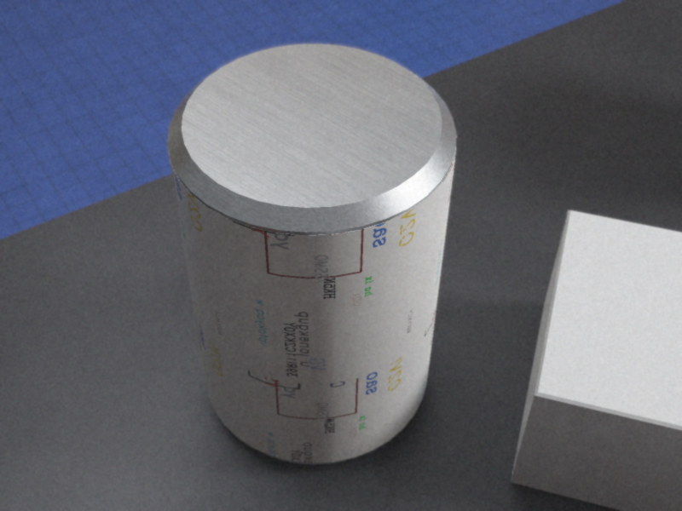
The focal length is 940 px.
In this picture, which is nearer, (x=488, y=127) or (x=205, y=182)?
(x=205, y=182)

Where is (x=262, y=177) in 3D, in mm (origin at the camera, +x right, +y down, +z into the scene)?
(-19, -19, 224)

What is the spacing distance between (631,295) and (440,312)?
77mm

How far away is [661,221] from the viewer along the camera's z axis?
1.221ft

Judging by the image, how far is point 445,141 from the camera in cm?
23.6

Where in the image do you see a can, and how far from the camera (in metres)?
[314,244], 0.220 metres

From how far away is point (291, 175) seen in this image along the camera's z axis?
225 mm

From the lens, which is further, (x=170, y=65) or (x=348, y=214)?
(x=170, y=65)

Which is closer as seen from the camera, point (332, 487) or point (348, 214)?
point (348, 214)

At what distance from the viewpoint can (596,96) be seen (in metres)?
0.427

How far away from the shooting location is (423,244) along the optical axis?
0.239 m

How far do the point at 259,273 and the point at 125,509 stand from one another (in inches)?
3.98

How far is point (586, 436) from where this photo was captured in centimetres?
26.4

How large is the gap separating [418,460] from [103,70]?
1.446 metres

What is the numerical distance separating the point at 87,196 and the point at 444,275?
113.7 cm

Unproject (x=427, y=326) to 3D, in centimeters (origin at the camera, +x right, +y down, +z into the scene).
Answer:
(2.5, 2.1, 27.5)

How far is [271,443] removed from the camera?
0.287 meters

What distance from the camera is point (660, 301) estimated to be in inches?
11.04
